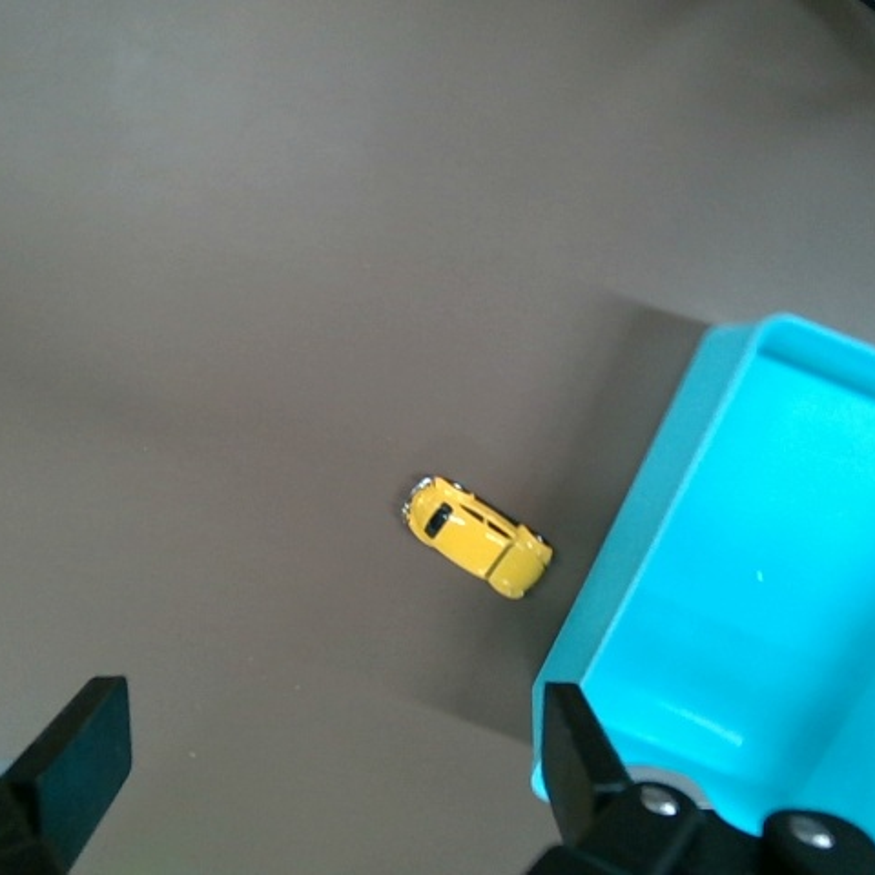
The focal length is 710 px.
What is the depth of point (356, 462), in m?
0.506
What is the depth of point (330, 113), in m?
0.458
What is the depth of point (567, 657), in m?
0.449
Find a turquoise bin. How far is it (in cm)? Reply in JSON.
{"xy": [823, 545], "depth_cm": 48.9}
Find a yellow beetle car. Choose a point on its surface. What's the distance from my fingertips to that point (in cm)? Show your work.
Where the fingertips would meet: pixel (342, 697), depth: about 16.4 cm
Yellow beetle car: pixel (478, 535), depth: about 47.6 cm
Forward = object depth - fingertip depth = 47.6 - 16.4 = 31.2 cm
Right of the fingertips: about 7.1 cm
Down from the fingertips: about 0.4 cm
Total distance = sqrt(forward^2 + right^2 + down^2) = sqrt(31.2^2 + 7.1^2 + 0.4^2) = 32.0 cm
